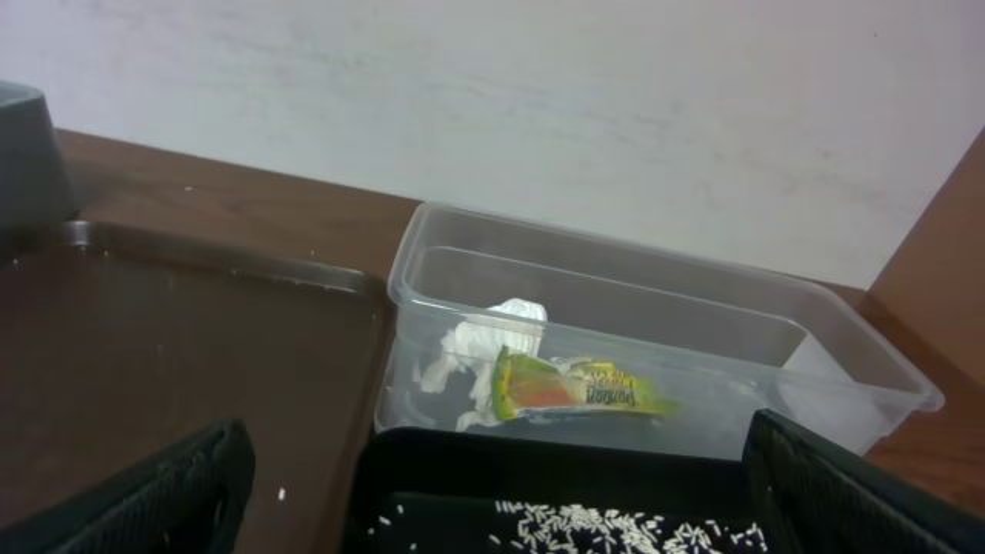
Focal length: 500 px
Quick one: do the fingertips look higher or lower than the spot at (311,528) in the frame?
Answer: Higher.
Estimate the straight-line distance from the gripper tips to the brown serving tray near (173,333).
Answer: 12.5 in.
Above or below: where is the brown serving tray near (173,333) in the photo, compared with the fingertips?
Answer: Above.
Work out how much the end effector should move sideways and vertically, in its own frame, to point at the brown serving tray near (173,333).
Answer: Left: 8.4 in, then down: 4.0 in.
